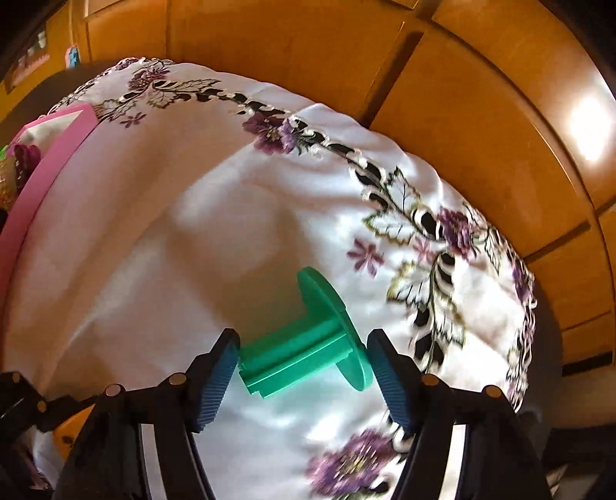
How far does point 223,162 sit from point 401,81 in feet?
0.75

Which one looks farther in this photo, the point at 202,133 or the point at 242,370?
the point at 202,133

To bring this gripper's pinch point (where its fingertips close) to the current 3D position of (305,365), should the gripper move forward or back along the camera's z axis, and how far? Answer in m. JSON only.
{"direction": "back", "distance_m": 0.030}

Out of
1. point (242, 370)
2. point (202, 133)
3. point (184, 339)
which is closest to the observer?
point (242, 370)

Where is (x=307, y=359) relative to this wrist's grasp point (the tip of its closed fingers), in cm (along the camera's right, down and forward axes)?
(0.1, 0.4, -3.0)

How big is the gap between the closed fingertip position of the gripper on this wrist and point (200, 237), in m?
0.09

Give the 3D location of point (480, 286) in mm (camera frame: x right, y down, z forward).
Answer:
(178, 18, 188)

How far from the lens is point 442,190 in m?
0.22

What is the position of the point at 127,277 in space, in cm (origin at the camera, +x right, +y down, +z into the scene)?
(-10.6, 0.5, 11.5)

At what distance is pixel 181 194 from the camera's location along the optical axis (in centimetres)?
14.1

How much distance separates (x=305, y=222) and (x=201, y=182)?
0.263 feet

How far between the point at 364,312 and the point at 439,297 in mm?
74

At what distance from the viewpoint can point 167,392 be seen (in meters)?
0.06

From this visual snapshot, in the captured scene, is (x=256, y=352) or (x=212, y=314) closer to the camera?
(x=256, y=352)

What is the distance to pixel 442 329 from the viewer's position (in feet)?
0.53

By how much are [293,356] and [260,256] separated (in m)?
0.07

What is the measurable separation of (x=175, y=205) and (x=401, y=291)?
16.9 cm

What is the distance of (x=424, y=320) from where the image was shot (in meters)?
0.16

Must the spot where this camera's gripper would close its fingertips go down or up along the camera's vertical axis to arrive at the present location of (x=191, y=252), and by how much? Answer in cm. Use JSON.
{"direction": "up", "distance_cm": 4.6}

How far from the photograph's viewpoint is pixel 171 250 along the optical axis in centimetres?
12.9

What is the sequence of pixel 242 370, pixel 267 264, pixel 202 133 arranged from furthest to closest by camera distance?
1. pixel 202 133
2. pixel 267 264
3. pixel 242 370

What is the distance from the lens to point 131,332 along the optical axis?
0.11m

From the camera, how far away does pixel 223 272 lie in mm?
135

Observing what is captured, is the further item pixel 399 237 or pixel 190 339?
pixel 399 237

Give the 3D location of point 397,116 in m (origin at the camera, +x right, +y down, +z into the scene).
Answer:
(0.122, -0.196, 0.239)

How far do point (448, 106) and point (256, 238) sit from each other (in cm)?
27.1

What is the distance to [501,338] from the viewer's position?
176 mm
